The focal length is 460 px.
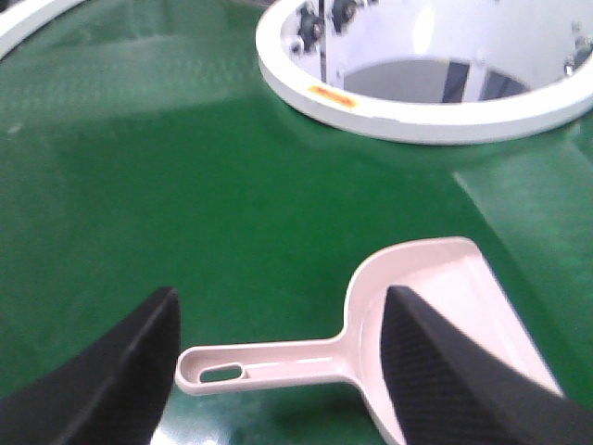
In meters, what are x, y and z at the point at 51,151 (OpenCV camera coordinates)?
(-0.326, -0.070, 0.649)

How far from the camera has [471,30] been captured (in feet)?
3.31

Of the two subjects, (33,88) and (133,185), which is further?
(33,88)

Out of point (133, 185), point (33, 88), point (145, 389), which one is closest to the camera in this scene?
point (145, 389)

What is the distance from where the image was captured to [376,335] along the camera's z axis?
1.333 feet

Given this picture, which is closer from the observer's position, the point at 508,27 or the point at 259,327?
the point at 259,327

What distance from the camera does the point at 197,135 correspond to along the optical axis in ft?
2.13

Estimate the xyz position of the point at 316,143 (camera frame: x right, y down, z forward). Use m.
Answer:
(0.044, -0.079, 0.615)

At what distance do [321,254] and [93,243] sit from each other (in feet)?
0.84

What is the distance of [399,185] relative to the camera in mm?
545

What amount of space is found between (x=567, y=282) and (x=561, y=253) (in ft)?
0.11

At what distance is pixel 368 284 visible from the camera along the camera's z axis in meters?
0.41

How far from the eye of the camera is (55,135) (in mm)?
676

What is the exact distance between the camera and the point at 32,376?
0.41 metres

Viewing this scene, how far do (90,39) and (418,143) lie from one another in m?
0.69

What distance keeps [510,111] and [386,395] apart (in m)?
0.39

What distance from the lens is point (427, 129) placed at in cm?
57.3

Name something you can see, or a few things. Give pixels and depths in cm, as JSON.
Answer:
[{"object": "dustpan", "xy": [445, 279], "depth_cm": 44.5}]
